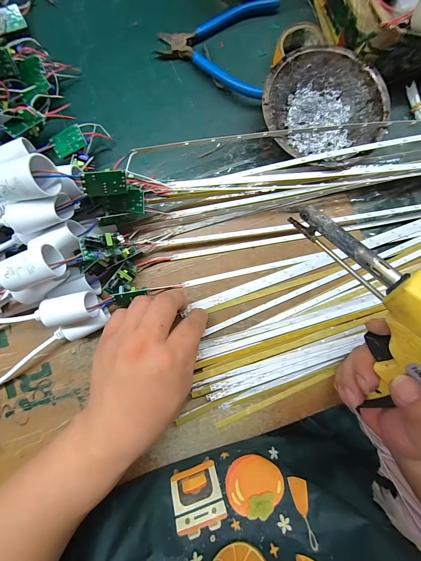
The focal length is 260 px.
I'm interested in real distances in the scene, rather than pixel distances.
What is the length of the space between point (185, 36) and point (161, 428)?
406 millimetres

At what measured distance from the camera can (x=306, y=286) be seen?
0.287m

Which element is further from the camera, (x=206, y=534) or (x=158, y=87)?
(x=158, y=87)

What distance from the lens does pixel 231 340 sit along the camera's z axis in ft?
0.906

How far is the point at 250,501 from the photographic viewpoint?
226 mm

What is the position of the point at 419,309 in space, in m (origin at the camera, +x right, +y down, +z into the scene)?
(0.131, 0.018, 0.165)

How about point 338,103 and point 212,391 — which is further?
point 338,103

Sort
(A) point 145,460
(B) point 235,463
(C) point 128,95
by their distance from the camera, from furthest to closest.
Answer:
1. (C) point 128,95
2. (A) point 145,460
3. (B) point 235,463

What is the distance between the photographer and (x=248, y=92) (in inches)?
11.76

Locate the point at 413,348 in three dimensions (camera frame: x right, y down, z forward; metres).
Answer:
(0.141, 0.048, 0.184)

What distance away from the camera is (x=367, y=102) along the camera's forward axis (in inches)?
11.15

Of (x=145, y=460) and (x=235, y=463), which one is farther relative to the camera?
(x=145, y=460)

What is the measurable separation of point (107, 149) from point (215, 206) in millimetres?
141

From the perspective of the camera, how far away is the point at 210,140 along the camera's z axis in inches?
9.82

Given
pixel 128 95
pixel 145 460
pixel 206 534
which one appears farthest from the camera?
pixel 128 95

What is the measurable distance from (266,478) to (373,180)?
309 mm

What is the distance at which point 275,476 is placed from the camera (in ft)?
0.772

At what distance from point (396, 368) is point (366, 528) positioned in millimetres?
124

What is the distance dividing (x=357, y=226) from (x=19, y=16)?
450 mm

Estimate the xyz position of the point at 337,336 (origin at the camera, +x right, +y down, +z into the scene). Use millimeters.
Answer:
(128, 57, 268)

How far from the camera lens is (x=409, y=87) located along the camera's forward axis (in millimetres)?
304

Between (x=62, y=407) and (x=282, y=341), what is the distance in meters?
0.240

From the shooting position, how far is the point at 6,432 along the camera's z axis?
276 millimetres
